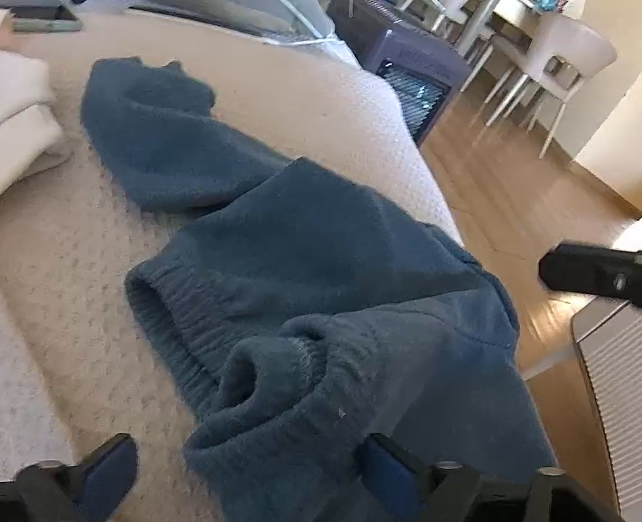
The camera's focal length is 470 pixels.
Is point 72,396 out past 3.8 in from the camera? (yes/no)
yes

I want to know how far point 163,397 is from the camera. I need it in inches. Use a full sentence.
From where the picture was taken, point 163,397 is about 7.0 in away.

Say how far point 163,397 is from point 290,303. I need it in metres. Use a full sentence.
The distance of point 163,397 from point 290,303 is about 0.070 m.

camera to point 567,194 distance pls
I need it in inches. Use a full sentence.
The z-distance from the camera to point 567,194 is 98.3 in.

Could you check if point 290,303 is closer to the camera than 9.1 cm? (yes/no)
no

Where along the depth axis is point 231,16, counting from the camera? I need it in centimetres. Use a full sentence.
The estimated depth of point 231,16 from the camera is 48.2 cm.

